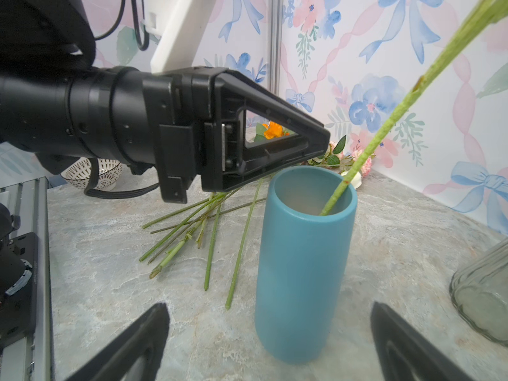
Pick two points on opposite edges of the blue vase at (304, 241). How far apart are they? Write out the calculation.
Actual span ≈ 21.9 cm
Opposite edges: (282, 360), (318, 167)
Span in pixels = √((318 − 282)² + (360 − 167)²) = 196 px
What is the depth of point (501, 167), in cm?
43.3
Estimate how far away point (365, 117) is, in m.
0.61
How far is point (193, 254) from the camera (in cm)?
38.1
